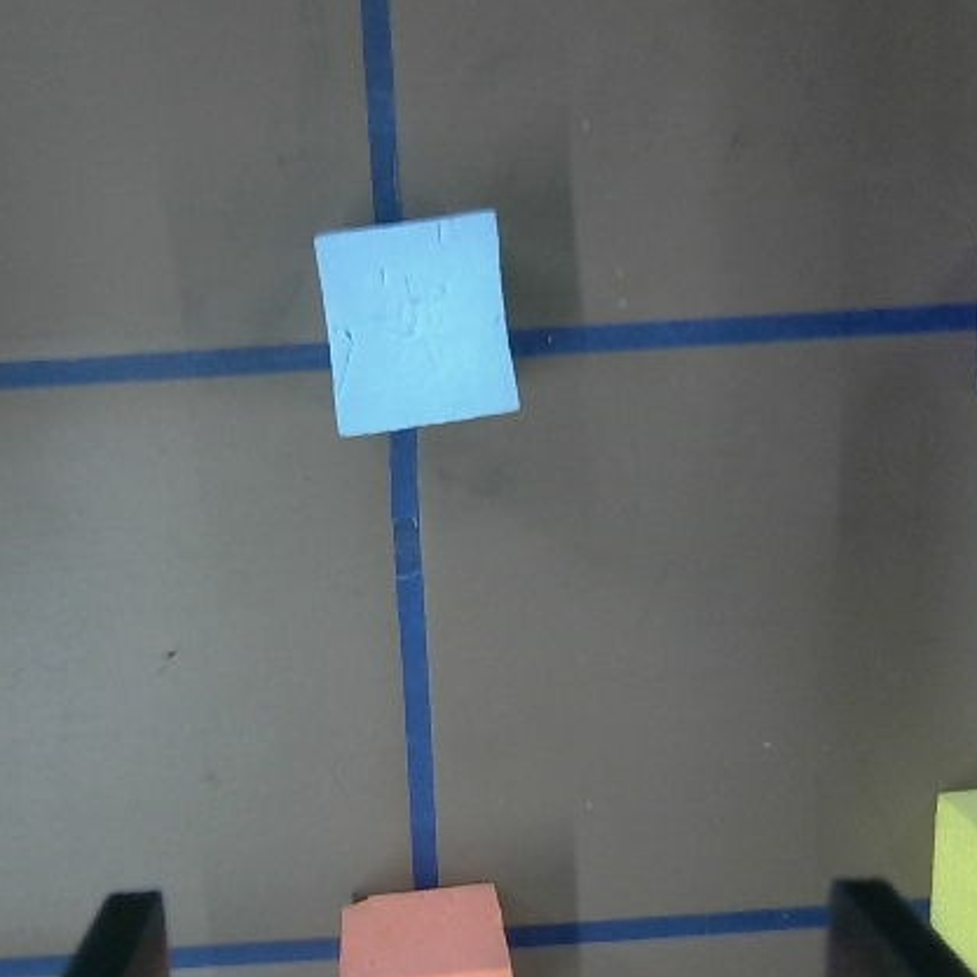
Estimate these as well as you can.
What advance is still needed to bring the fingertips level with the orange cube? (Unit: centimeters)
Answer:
21.7 cm.
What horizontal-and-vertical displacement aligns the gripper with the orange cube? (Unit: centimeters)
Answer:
Left: 0.9 cm, down: 12.5 cm.
